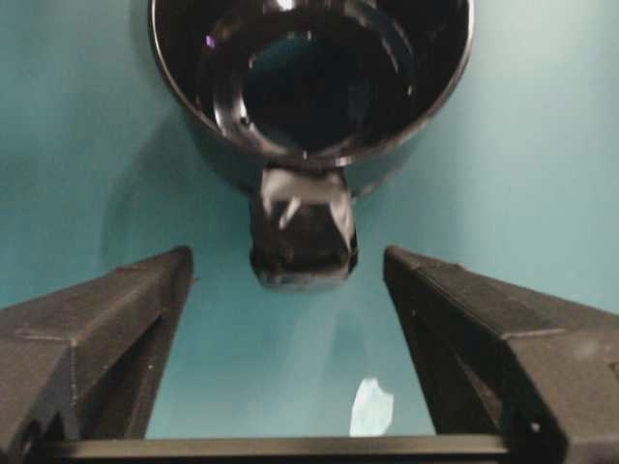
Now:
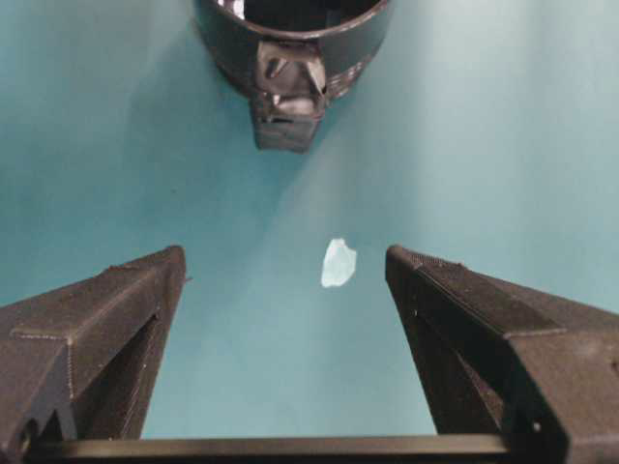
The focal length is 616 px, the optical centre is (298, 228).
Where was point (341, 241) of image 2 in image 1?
[374, 381]
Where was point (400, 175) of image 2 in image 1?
hidden
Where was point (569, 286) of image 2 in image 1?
out of view
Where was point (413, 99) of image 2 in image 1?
[459, 190]
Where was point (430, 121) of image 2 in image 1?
[482, 218]
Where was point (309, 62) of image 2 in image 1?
[331, 201]
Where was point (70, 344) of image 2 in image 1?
on the gripper
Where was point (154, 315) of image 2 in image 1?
on the gripper
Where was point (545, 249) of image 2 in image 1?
out of view
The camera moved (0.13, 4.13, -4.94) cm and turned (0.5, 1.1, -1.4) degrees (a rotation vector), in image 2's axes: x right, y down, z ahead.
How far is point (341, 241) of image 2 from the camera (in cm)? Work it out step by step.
Same point in image 1: (374, 381)
Lens distortion: small
With the camera's turn undone = (374, 381) rotated by (-0.5, -1.1, 1.4) degrees = (358, 388)
Disparity in y = 388 - 241 = 147 px
Pixels from centre = 388 - 228 = 160 px
Depth = (focal length * move down - pixels from centre * move ahead) / disparity = (616 * 4.13 - 160 * (-4.94)) / 147 = (2544.08 - (-790.4)) / 147 = 3334.48 / 147 = 22.7 cm
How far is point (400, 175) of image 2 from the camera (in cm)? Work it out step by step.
Same point in image 1: hidden, so can't triangulate
Estimated depth ~ 23.2 cm
